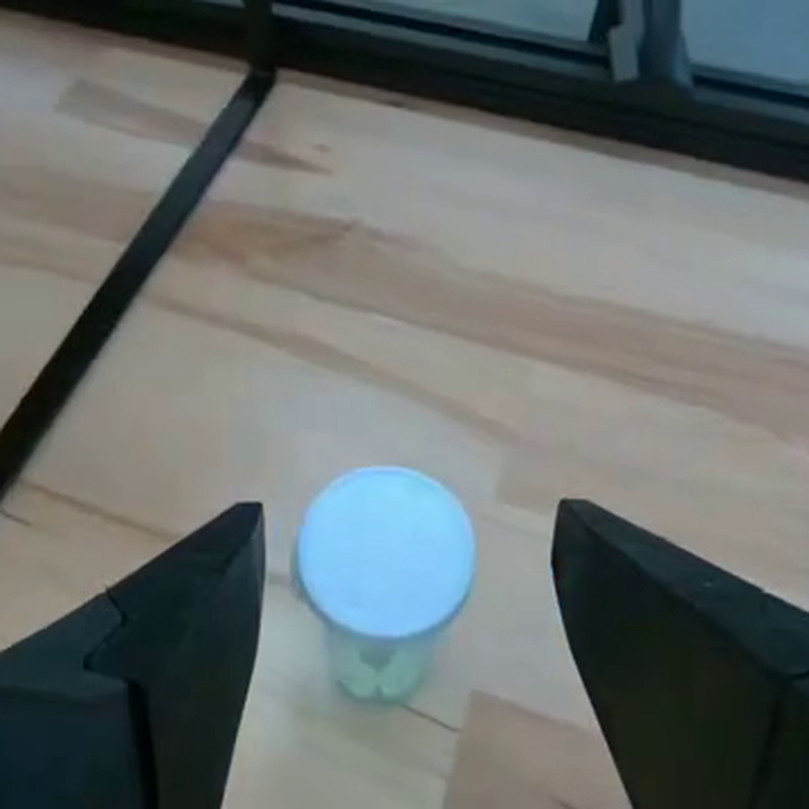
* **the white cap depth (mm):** 115
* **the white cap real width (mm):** 28
